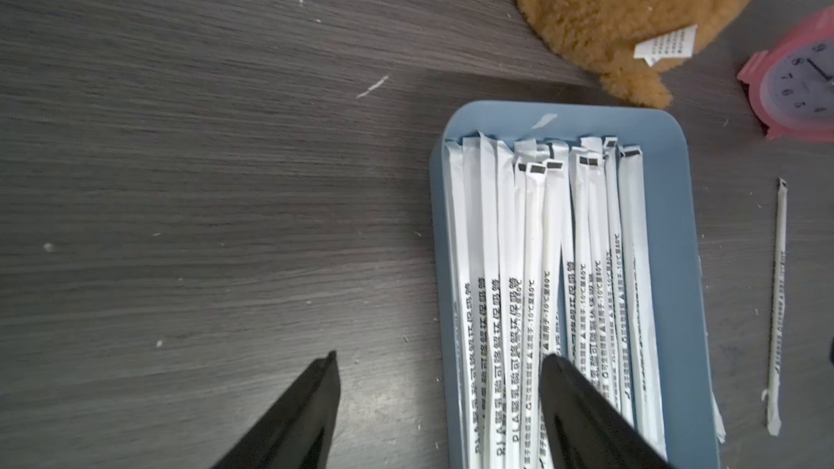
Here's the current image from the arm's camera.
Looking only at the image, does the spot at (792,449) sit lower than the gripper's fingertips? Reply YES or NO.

YES.

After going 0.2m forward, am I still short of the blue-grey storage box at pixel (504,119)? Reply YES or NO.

NO.

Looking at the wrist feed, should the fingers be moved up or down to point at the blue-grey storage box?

Up.

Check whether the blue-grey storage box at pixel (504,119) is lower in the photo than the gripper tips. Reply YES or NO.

NO.

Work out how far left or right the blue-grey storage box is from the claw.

Right by 0.043m.

